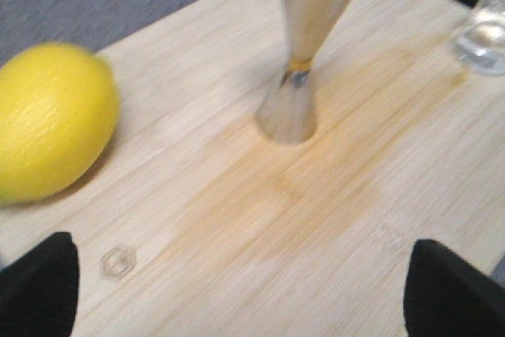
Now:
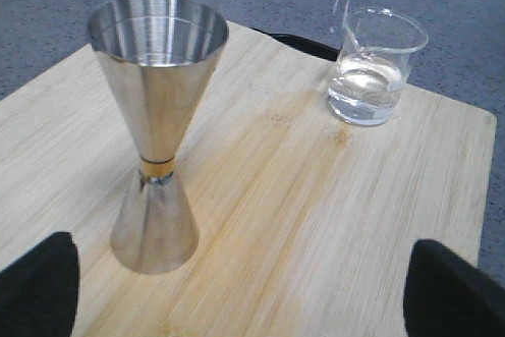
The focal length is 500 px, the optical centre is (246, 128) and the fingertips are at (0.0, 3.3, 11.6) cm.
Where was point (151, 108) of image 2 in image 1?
[306, 17]
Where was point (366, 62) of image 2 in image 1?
[500, 15]
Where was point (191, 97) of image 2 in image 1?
[335, 13]
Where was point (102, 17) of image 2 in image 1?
out of view
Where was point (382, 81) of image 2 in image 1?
out of view
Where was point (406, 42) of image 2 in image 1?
out of view
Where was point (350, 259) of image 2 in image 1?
[431, 171]
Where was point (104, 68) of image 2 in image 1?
out of view
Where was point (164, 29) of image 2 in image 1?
out of view
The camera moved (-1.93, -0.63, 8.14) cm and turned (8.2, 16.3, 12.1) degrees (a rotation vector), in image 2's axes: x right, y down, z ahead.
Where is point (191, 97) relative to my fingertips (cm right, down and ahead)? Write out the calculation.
Match in image 1: (335, 13)
Lens distortion: small, but there's too little parallax to triangulate reliably
Estimated depth: about 17.5 cm
Right of the camera = (x - centre x) * depth / focal length = (191 - 246) * 17.5 / 500 = -1.9 cm
Down from the camera = (y - centre y) * depth / focal length = (97 - 128) * 17.5 / 500 = -1.1 cm
From the fingertips = (right, down, depth) - fingertips = (-1.9, -1.1, 17.5) - (0.0, 3.3, 11.6) = (-1.9, -4.4, 5.9) cm
Between the fingers? no
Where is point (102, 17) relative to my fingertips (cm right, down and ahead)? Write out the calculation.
Match in image 1: out of view, so can't triangulate
Estimated depth: about 17.3 cm
Right of the camera = (x - centre x) * depth / focal length = (102 - 246) * 17.3 / 500 = -5.0 cm
Down from the camera = (y - centre y) * depth / focal length = (17 - 128) * 17.3 / 500 = -3.8 cm
From the fingertips = (right, down, depth) - fingertips = (-5.0, -3.8, 17.3) - (0.0, 3.3, 11.6) = (-5.0, -7.1, 5.7) cm
Between the fingers? no
